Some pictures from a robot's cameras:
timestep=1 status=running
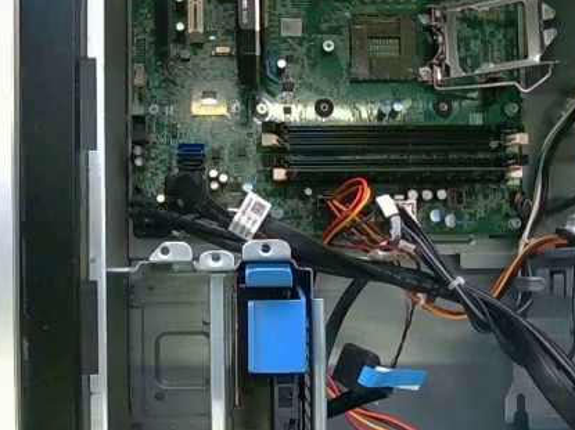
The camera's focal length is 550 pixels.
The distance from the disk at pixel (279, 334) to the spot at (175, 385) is 170 mm.
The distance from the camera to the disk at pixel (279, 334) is 195 mm.
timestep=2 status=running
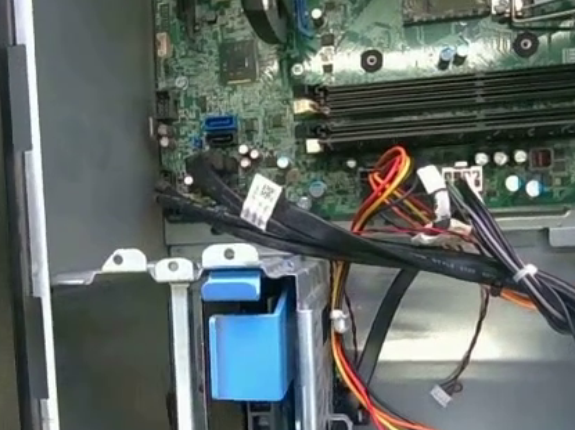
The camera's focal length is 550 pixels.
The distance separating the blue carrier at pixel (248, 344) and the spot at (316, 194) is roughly 143 mm.
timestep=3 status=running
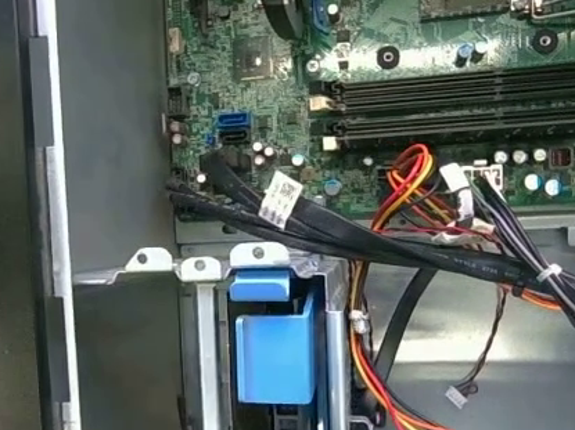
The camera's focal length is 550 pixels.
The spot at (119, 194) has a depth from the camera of 244 mm.
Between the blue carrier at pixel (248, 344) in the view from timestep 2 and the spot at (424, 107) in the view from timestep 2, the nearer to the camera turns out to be the blue carrier at pixel (248, 344) in the view from timestep 2.
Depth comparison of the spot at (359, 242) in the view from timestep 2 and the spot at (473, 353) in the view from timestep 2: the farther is the spot at (473, 353) in the view from timestep 2.
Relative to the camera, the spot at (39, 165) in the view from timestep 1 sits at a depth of 178 mm.
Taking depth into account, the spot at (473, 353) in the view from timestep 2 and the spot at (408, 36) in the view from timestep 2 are 173 mm apart.
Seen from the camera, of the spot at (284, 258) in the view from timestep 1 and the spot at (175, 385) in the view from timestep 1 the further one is the spot at (175, 385) in the view from timestep 1.
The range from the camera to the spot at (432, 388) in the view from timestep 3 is 304 mm.
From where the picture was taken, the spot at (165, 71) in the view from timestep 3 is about 310 mm away.
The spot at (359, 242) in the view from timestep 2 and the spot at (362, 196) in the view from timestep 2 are 73 mm apart.
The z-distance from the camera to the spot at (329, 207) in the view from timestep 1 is 310 mm.
